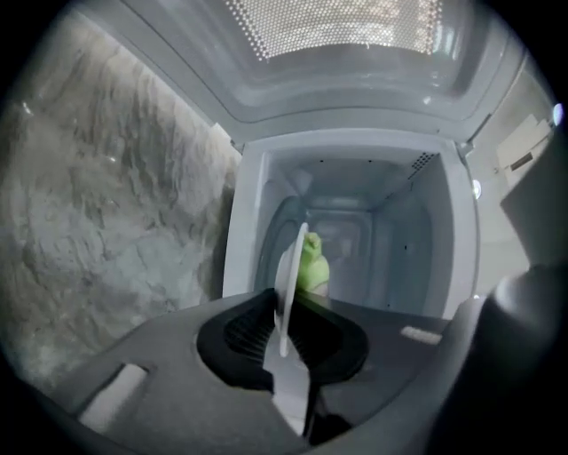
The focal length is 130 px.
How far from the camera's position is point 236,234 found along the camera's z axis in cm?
12.7

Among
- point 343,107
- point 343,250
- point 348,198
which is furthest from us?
point 343,250

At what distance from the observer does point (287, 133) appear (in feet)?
0.362

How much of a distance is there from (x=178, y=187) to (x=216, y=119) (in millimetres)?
73

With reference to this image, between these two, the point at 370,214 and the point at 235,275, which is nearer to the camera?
the point at 235,275

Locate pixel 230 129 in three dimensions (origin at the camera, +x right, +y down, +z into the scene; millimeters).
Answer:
(-53, -97, 111)

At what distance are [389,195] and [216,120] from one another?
27.8 cm

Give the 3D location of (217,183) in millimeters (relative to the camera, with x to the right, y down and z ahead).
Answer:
(-72, -47, 135)

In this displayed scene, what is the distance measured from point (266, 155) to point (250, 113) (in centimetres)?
4.4

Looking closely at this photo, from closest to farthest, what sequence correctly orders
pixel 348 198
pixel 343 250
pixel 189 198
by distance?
pixel 189 198, pixel 348 198, pixel 343 250

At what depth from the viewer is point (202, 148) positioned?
0.110m

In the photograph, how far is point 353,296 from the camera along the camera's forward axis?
12.27 inches

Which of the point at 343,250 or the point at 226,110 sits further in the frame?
the point at 343,250

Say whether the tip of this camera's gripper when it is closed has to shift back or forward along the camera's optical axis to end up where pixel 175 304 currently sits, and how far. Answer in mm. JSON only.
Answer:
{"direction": "back", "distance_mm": 19}

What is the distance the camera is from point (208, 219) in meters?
0.128

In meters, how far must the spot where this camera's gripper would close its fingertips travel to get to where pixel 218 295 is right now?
0.095

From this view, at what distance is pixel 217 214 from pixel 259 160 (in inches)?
2.91

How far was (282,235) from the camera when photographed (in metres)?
0.202

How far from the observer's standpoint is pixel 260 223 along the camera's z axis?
0.424 ft

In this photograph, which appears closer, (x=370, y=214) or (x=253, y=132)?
(x=253, y=132)

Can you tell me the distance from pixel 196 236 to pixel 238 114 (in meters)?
0.120

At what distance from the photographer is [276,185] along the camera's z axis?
0.156 m

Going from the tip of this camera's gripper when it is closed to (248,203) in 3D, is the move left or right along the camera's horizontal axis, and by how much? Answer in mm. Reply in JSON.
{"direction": "left", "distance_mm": 41}

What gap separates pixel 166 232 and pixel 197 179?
0.183 ft

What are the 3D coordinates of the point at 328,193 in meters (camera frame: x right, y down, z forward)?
(0.099, -0.072, 0.277)

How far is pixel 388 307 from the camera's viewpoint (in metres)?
0.190

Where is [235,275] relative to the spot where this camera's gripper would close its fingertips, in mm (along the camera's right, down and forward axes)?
(-54, -6, 12)
